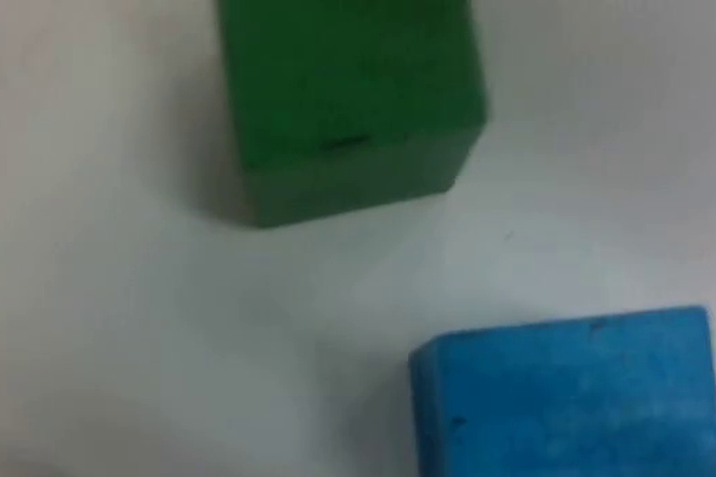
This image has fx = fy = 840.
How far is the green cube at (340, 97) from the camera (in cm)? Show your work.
Physical size ≈ 4.9 cm
Edges: (232, 116), (482, 73)
Size in pixels = √((482 - 232)² + (116 - 73)²) = 254 px
Distance = focal length × physical size / size in pixels = 840 × 4.9 / 254 = 16.2 cm
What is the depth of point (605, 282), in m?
0.204
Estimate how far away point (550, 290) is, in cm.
20.5
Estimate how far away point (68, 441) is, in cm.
20.5
